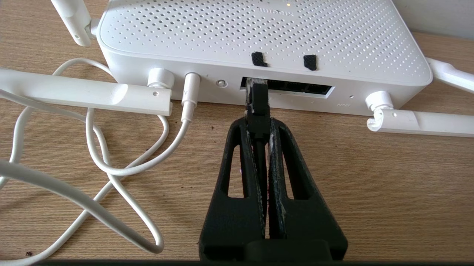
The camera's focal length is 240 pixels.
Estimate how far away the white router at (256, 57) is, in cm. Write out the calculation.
Actual size ≈ 21.3 cm
Opposite edges: (101, 49), (455, 69)
Size in pixels = √((455 - 101)² + (69 - 49)²) = 355 px
Distance = focal length · actual size / size in pixels = 240 · 21.3 / 355 = 14.4 cm
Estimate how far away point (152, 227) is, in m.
0.106
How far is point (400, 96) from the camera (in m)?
0.148
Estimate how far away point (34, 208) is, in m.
0.110
